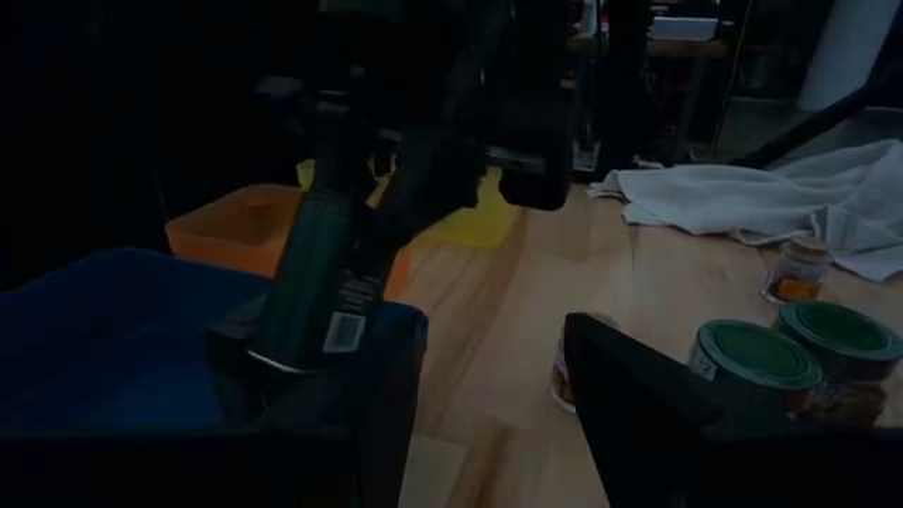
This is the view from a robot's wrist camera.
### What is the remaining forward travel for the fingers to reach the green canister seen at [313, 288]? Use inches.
3.6 inches.

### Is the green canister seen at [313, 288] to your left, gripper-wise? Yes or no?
Yes.

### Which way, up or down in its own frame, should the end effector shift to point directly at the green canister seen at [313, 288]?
Down.

